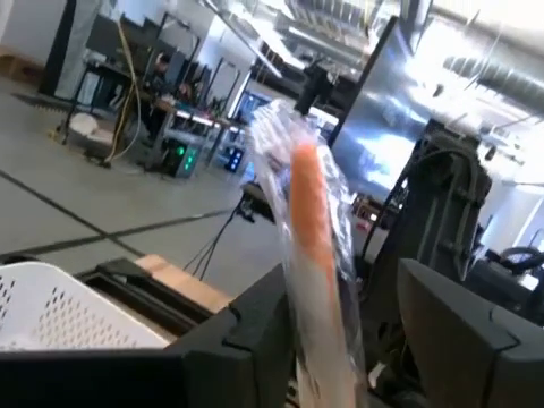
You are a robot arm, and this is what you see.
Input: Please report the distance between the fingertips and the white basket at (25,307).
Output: Close to 42.6 cm.
